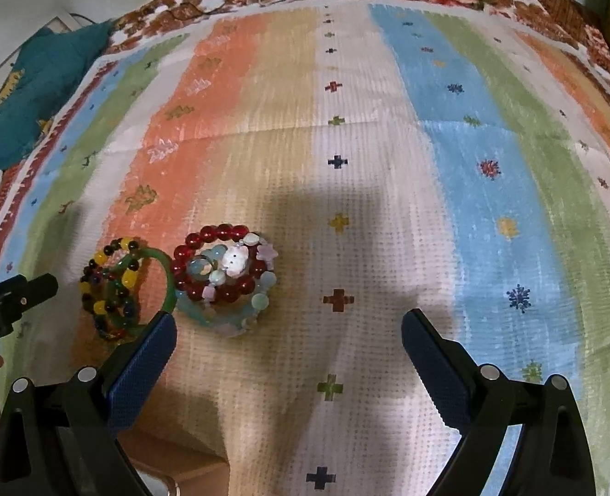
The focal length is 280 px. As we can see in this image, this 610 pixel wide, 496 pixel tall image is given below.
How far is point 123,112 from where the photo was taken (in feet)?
1.109

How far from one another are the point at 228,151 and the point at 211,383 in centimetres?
20.6

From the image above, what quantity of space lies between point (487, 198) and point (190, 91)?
0.378m

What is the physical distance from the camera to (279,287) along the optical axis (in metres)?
0.191

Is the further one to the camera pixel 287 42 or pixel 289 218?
pixel 287 42

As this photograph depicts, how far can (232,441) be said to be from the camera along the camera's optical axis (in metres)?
0.146

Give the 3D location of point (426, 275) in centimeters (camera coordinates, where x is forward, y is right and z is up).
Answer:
(17.7, 8.2, -1.9)

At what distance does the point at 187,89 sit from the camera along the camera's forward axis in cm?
33.0

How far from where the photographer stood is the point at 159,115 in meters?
0.310

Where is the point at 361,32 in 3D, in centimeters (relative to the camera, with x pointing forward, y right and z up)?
(34.6, 9.3, 33.7)

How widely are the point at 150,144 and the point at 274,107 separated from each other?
0.154 metres

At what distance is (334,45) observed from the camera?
33.3cm

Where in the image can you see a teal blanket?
[32, 98]

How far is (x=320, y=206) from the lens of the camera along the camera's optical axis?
214mm

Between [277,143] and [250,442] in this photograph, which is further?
[277,143]

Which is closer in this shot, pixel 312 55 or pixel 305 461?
pixel 305 461

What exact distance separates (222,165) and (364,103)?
158 millimetres

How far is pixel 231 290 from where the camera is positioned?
0.184 m
